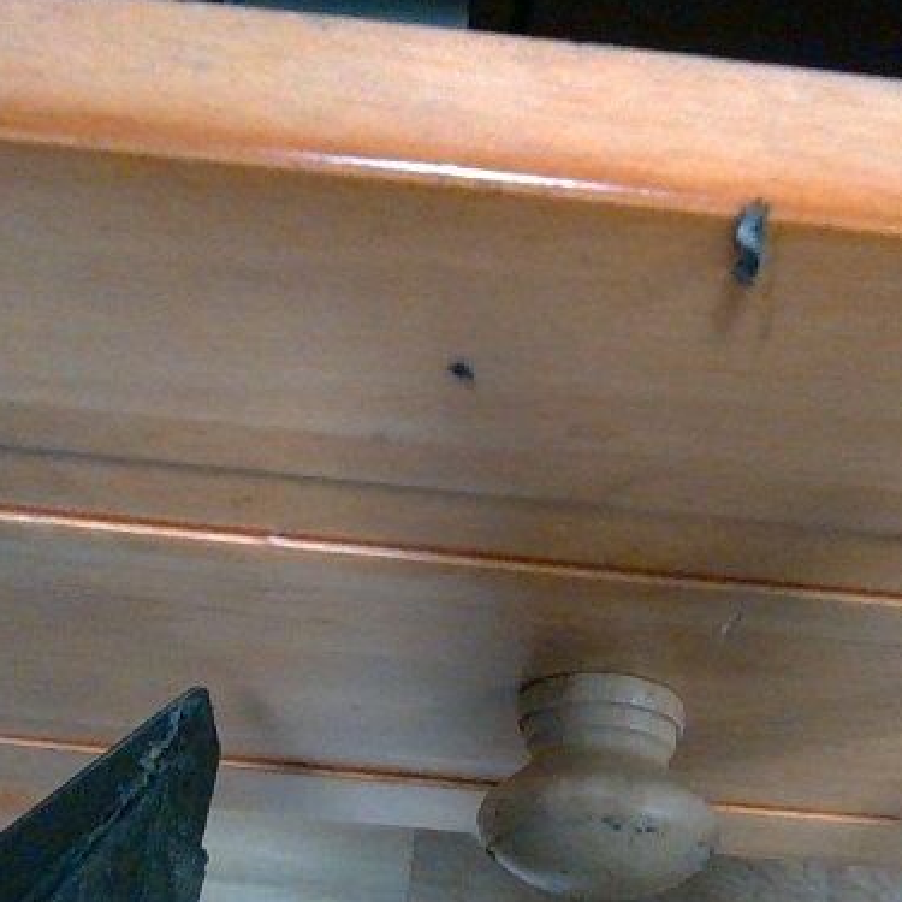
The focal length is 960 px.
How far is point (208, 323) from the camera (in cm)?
6.3
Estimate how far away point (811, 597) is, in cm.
8.8
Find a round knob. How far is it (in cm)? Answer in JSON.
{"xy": [602, 790], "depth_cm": 9.1}
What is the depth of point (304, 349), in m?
0.06
